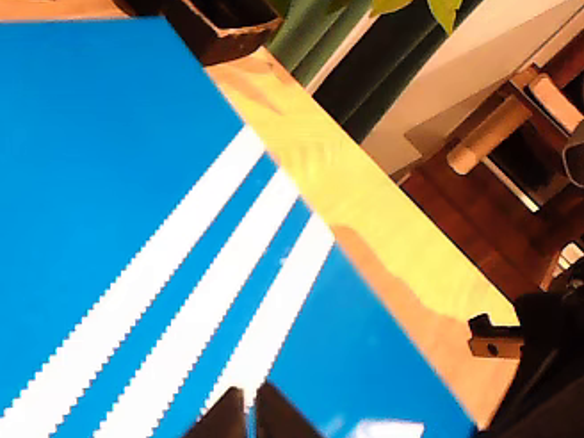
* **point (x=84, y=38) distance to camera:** 350mm
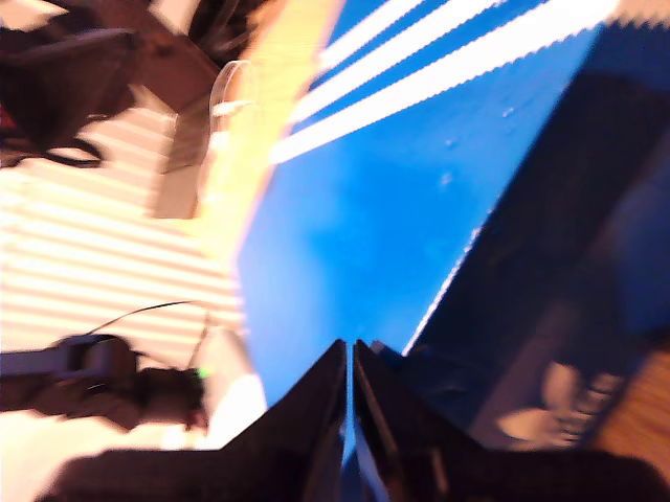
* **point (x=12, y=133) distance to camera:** 255mm
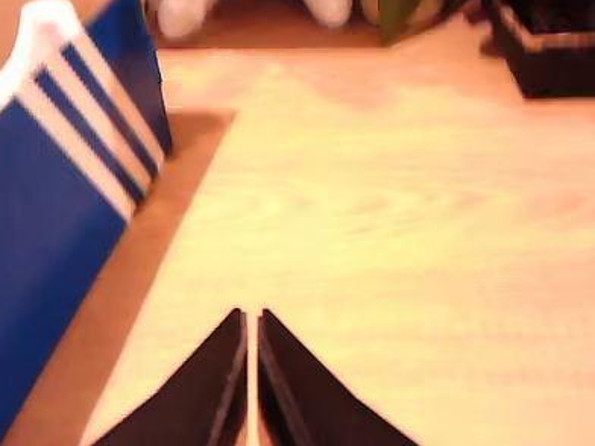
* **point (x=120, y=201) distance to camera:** 362mm
